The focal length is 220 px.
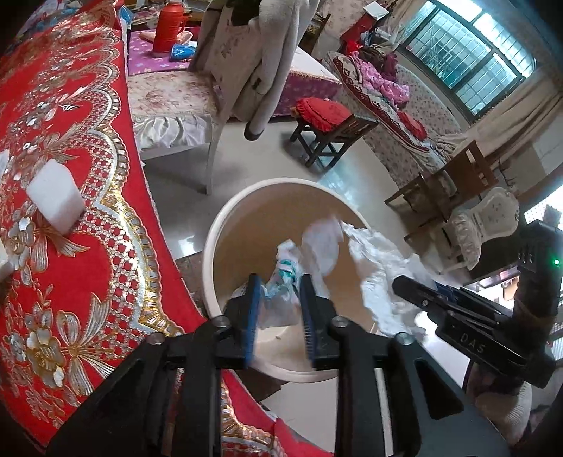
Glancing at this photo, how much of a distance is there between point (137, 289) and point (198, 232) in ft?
2.78

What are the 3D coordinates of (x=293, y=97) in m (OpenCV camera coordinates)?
(0.105, -0.939, 1.334)

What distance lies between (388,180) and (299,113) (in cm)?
115.2

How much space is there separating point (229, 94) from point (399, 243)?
1531 millimetres

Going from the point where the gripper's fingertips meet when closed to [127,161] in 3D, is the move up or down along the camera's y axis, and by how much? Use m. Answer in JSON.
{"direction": "up", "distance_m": 0.102}

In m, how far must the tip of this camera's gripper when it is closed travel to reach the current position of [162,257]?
0.10

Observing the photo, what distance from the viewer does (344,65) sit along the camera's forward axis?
173.5 cm

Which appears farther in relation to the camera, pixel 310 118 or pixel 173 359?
pixel 310 118

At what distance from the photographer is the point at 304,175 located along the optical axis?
135.2 cm

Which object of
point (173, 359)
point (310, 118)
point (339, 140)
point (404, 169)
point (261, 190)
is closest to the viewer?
point (173, 359)

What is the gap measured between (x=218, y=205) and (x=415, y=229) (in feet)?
5.51

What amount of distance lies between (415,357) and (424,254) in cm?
200.9

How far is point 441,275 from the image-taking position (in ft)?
5.41

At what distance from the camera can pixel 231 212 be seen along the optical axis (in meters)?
0.24

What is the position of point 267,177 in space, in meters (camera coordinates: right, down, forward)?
(-0.063, -0.300, 1.225)

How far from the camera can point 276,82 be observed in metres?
0.50

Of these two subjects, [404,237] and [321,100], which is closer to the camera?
[321,100]

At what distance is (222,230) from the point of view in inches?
9.35

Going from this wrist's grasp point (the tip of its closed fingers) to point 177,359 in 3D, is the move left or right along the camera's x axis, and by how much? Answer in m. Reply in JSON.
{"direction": "left", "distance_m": 0.036}

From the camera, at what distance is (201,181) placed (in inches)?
40.92

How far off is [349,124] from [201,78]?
30.88 inches

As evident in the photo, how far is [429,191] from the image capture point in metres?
1.28

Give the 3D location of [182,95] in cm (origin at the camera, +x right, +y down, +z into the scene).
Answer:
(-33.5, -47.0, 59.8)

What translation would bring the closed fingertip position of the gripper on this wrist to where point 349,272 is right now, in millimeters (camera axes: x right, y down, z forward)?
(124, 41, 232)

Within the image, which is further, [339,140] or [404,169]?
[404,169]

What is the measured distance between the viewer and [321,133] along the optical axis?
3.872 ft

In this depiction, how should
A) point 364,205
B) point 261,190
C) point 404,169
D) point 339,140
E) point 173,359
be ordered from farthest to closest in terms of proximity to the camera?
1. point 404,169
2. point 364,205
3. point 339,140
4. point 261,190
5. point 173,359
